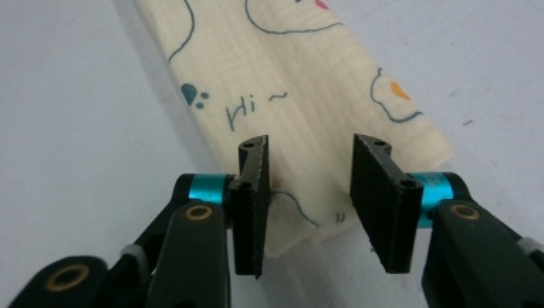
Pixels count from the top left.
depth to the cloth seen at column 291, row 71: 0.139 m
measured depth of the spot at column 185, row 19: 0.162 m
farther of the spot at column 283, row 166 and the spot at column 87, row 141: the spot at column 87, row 141
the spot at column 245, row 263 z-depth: 0.071 m
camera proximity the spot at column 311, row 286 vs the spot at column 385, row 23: the spot at column 311, row 286
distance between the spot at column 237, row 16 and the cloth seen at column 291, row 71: 0.048 m
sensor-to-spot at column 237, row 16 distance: 0.160 m
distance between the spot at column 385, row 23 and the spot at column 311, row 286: 0.129 m
